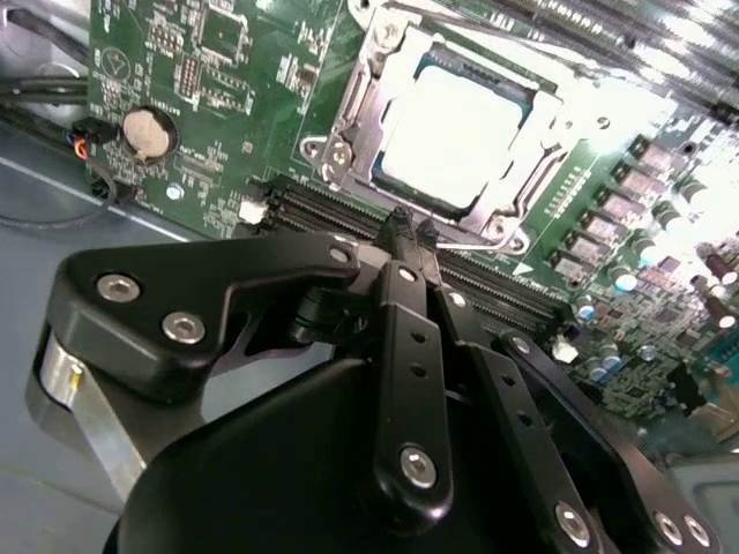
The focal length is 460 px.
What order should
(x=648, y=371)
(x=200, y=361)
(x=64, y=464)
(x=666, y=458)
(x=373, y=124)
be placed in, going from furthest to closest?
(x=648, y=371) → (x=666, y=458) → (x=373, y=124) → (x=64, y=464) → (x=200, y=361)

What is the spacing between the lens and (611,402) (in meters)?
0.23

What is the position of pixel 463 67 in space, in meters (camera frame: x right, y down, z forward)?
(0.033, -0.071, 0.156)

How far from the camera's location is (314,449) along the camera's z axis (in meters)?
0.07

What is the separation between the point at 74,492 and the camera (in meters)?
0.12

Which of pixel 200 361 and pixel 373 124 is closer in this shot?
pixel 200 361

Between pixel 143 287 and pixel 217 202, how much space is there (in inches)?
5.59

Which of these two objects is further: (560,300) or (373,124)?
(560,300)

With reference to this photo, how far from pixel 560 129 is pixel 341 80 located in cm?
8.2

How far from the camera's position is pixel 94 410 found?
6.8cm

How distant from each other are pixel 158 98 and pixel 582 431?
19.0 centimetres

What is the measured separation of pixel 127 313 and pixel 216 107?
5.48 inches

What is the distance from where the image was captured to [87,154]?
0.18 meters

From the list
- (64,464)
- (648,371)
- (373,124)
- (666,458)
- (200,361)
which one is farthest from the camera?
(648,371)

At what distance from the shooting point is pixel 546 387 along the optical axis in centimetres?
10.5

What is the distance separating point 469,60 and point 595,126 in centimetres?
5.1

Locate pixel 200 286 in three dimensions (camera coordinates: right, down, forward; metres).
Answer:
(-0.029, 0.002, 0.080)

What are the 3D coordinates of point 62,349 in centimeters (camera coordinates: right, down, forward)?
(-4.7, 1.1, 7.0)

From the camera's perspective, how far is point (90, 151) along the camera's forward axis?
0.19m

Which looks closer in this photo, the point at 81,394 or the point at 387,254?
the point at 81,394

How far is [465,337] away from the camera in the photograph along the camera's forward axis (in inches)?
4.26

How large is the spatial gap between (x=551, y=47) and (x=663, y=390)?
172mm

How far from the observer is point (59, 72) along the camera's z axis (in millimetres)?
204
